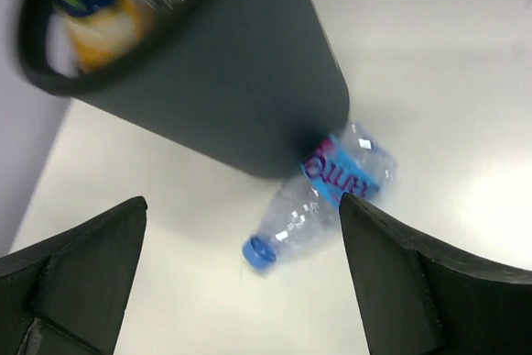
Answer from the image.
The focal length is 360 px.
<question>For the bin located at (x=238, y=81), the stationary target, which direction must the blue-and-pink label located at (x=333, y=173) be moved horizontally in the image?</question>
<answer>left</answer>
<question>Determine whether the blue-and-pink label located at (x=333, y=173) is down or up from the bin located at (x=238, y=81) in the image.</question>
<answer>down</answer>
